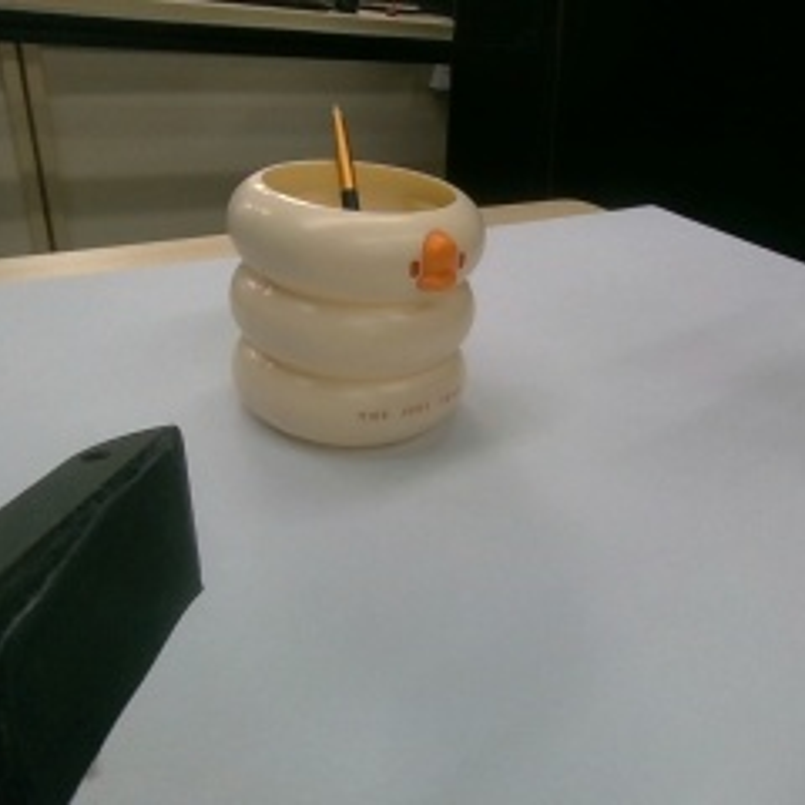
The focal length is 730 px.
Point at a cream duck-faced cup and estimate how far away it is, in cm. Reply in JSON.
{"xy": [347, 293], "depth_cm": 26.5}
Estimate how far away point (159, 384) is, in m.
0.330
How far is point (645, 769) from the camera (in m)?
0.194
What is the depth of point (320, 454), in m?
0.298
